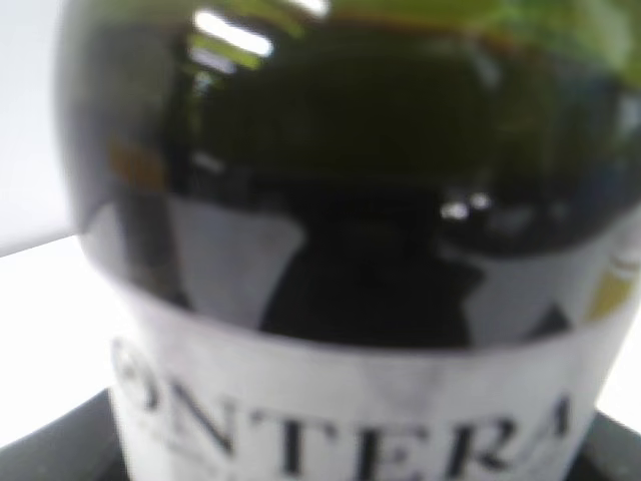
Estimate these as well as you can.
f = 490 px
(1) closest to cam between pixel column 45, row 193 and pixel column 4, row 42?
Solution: pixel column 4, row 42
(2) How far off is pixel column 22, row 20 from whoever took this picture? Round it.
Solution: approx. 23 cm
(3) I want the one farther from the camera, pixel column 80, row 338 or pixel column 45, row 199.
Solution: pixel column 45, row 199
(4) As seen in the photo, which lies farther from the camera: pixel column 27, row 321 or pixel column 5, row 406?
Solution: pixel column 27, row 321
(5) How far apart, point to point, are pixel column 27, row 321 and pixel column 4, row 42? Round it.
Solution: approx. 13 cm
